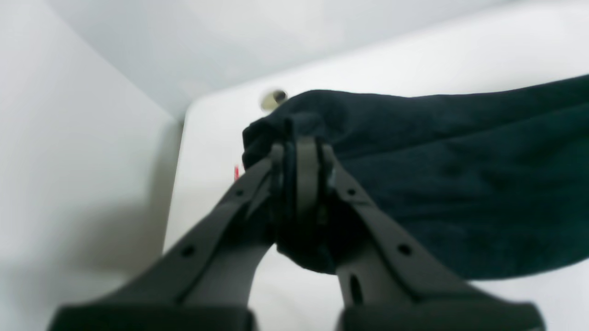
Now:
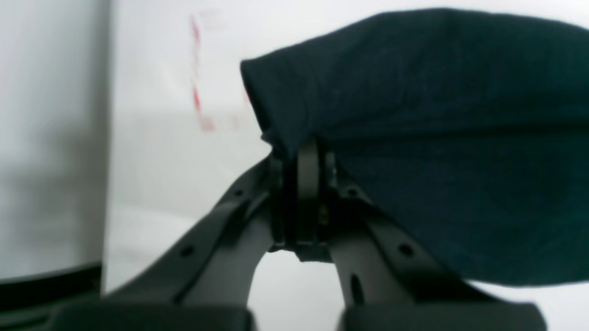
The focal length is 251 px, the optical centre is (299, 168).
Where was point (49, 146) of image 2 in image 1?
[100, 282]
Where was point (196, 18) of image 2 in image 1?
[233, 170]
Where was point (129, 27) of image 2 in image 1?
[180, 177]
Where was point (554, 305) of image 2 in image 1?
out of view
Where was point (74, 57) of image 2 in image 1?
[134, 203]
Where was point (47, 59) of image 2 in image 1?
[114, 208]
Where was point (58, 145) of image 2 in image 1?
[107, 280]
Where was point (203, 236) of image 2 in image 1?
on the gripper
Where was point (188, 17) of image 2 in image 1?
[227, 169]
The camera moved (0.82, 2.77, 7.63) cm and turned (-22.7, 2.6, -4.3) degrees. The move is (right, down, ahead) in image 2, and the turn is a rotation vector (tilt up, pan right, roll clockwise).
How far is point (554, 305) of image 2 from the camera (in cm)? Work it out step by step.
In image 1: out of view, so can't triangulate
Depth by eye ≈ 22.1 cm
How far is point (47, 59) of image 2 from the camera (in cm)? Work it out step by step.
In image 1: (114, 208)
Lens distortion: too large to triangulate
Depth by eye ≈ 36.8 cm
